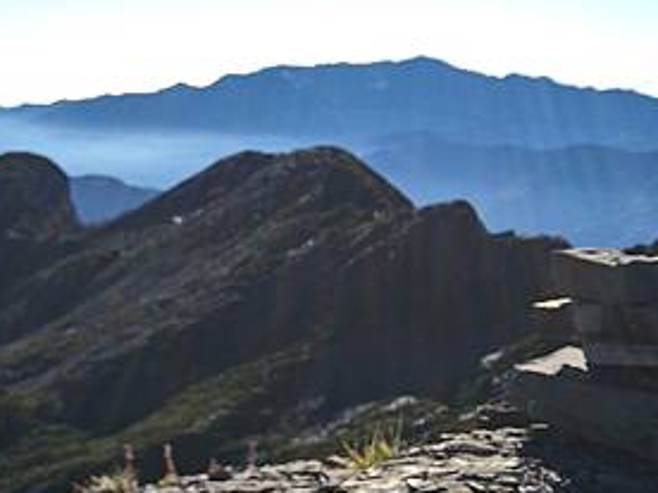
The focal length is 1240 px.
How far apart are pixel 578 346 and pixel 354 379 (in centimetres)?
5967

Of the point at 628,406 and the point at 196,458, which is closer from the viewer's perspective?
the point at 628,406

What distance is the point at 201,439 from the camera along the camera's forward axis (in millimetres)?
68195

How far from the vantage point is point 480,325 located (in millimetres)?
78174

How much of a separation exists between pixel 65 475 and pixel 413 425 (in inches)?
999

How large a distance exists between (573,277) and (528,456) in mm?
2176

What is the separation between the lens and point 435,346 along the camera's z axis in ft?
253

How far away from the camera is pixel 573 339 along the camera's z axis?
54.9 ft

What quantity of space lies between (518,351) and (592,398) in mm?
45584

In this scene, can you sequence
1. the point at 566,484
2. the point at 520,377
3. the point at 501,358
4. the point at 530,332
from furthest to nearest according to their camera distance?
the point at 530,332
the point at 501,358
the point at 520,377
the point at 566,484

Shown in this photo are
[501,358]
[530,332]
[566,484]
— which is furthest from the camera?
[530,332]

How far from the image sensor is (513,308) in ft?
259

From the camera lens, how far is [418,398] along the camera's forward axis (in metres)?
61.2

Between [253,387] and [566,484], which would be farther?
[253,387]

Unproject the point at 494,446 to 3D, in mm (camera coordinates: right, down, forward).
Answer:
(1978, 2412, 15165)

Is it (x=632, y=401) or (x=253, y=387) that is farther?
(x=253, y=387)

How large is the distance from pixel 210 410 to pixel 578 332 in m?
59.5

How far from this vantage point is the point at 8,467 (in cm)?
7469

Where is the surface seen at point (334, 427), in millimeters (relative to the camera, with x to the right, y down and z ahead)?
(295, 9133, 62762)

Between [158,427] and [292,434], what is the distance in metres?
10.2

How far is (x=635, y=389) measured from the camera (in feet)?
45.9

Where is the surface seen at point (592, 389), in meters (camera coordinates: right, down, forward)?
(2.92, 1.60, 14.22)

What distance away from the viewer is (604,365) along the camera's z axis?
47.0 feet
